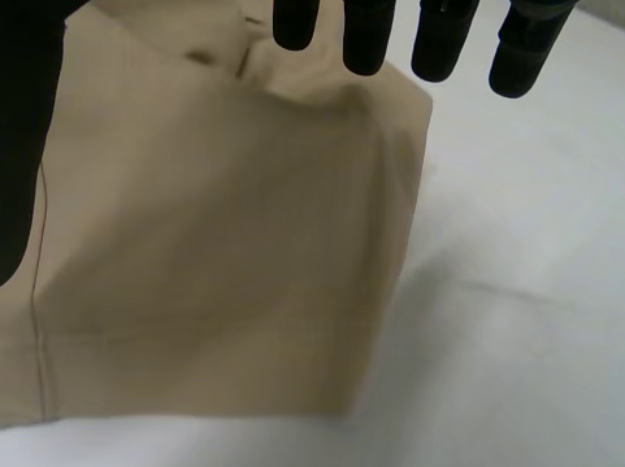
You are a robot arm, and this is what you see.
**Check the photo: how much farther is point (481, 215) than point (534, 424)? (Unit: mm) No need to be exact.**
The depth of point (481, 215) minus the depth of point (534, 424) comes out to 88 mm.

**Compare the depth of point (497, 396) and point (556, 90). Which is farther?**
Out of point (497, 396) and point (556, 90), the one further from the camera is point (556, 90).

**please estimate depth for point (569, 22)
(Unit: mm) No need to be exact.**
Looking through the camera, point (569, 22) is about 588 mm away.

